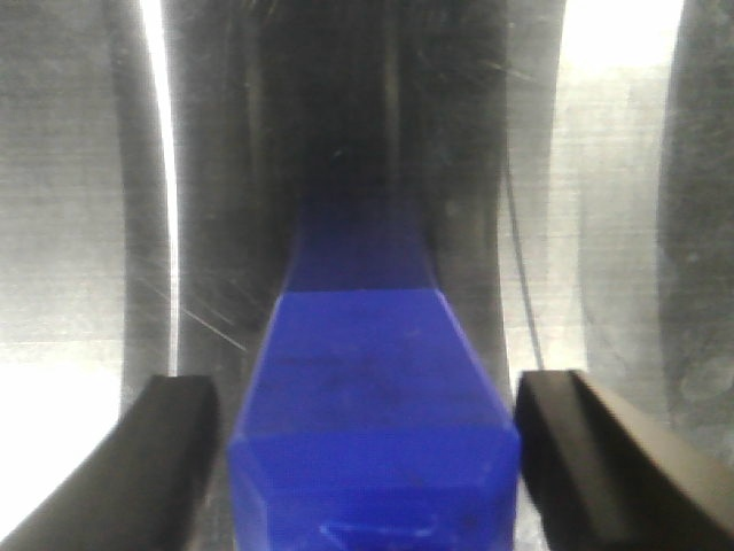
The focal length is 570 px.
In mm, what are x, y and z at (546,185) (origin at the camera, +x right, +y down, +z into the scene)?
(51, -20, 160)

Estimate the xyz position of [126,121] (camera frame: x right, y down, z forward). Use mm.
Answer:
(-62, -36, 151)

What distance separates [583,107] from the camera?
0.157m

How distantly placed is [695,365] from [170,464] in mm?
156

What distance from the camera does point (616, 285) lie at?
6.61 inches

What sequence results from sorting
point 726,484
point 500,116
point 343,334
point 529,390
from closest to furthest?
point 726,484 → point 529,390 → point 343,334 → point 500,116

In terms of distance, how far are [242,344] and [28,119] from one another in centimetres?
8.2

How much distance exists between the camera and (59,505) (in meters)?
0.071

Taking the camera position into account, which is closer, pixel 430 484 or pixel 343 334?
pixel 430 484

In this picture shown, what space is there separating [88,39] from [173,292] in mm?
69

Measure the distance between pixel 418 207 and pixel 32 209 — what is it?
0.340 feet

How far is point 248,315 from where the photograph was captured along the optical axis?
16.5cm

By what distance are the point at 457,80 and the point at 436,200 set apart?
3.2 cm

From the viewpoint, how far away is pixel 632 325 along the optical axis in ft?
0.558

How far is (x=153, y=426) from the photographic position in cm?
8.8

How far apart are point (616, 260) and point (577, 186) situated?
0.083 feet

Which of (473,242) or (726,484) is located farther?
(473,242)

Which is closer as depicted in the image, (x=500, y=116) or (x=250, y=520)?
(x=250, y=520)

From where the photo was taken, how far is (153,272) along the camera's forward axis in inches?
6.29

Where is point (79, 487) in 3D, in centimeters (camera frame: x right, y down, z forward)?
(-3.7, 3.0, 7.5)

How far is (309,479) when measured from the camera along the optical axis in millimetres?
87

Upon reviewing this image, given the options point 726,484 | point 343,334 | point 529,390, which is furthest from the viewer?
point 343,334

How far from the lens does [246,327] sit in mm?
166
